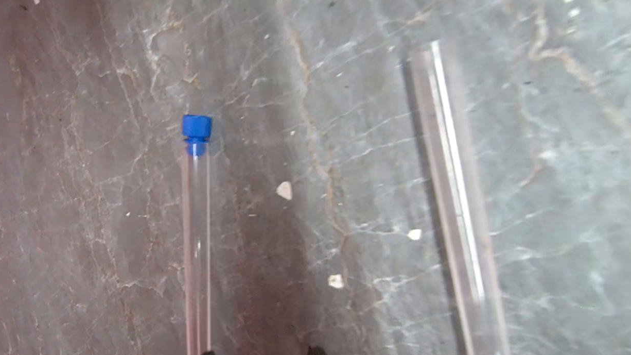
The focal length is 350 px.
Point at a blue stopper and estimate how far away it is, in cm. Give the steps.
Pixel: (196, 124)
Endpoints: (194, 155), (197, 115)
Apparent size = √((197 - 194)² + (155 - 115)²) = 40 px
True size ≈ 2.1 cm
Depth = focal length · true size / apparent size = 350 · 2.1 / 40 = 18.4 cm
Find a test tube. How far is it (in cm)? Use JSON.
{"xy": [439, 91], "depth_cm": 14.0}
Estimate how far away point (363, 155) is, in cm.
15.8
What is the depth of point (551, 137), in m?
0.125
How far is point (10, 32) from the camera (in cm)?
28.7
